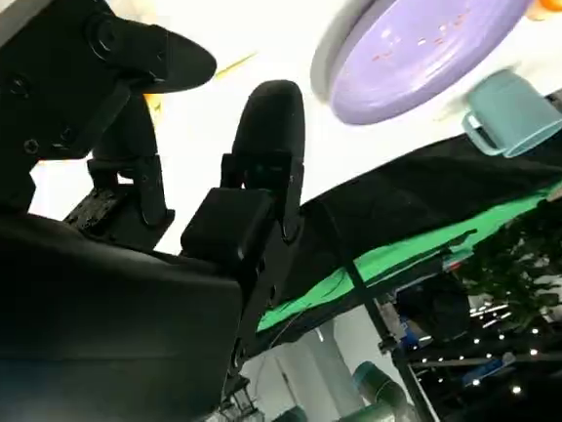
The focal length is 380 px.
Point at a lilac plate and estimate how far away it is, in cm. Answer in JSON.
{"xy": [484, 12], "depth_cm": 34.5}
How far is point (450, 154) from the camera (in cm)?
95.1
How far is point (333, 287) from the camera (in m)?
0.903
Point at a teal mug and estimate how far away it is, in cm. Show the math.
Location: (513, 114)
Edges: (475, 85), (535, 146)
Apparent size = √((535 − 475)² + (146 − 85)²) = 86 px
Actual size ≈ 11.5 cm
Distance from the camera = focal length × actual size ÷ apparent size = 380 × 11.5 ÷ 86 = 50.8 cm
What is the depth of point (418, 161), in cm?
95.0
